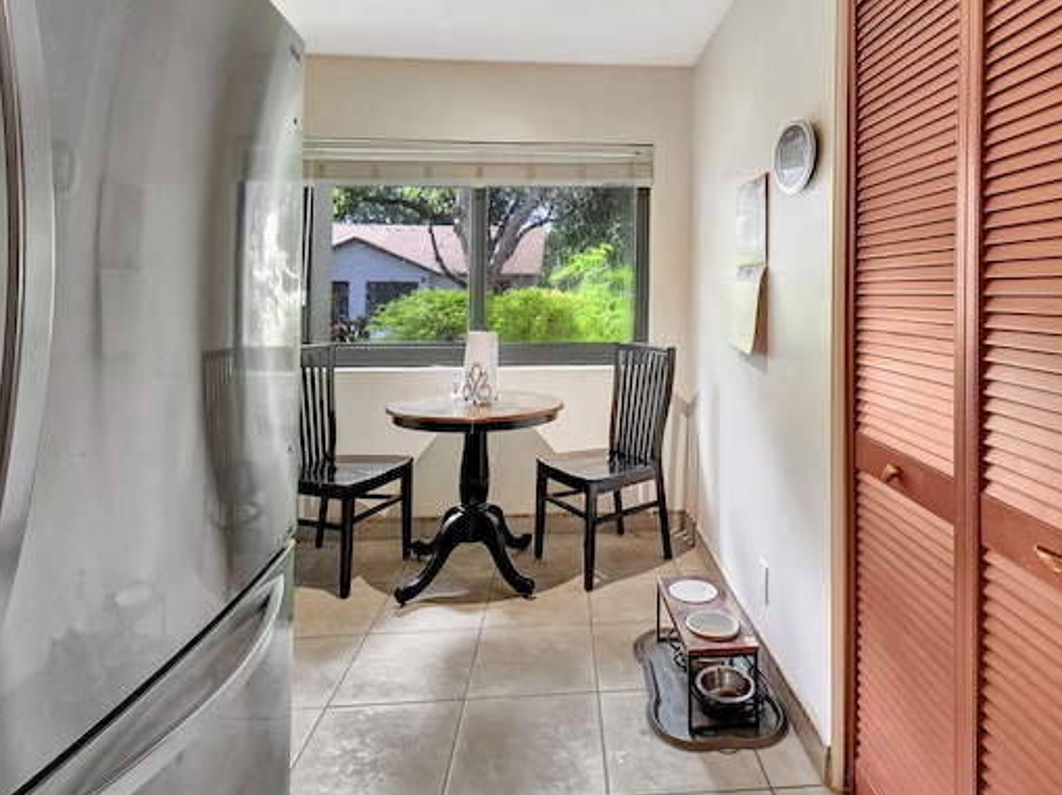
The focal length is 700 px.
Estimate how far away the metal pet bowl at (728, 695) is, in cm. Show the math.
Endpoints: (693, 691), (756, 691)
Actual span: about 18.1 cm
Apparent span = 756 - 693 = 63 px
Depth = focal length * actual span / apparent span = 700 * 18.1 / 63 = 201.1 cm
